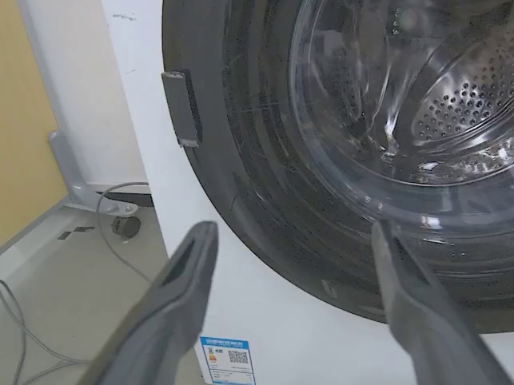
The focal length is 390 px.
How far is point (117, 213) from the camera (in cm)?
100.3
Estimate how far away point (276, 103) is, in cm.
34.2
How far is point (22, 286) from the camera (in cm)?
85.5
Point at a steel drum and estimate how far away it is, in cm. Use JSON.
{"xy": [483, 92], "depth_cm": 35.4}
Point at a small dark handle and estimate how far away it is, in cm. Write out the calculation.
Location: (182, 109)
Opposite edges: (174, 70), (191, 148)
Size in the image = sqrt((191 - 174)**2 + (148 - 70)**2) = 80 px
Actual size ~ 6.2 cm
Depth = focal length * actual size / size in the image = 390 * 6.2 / 80 = 30.2 cm
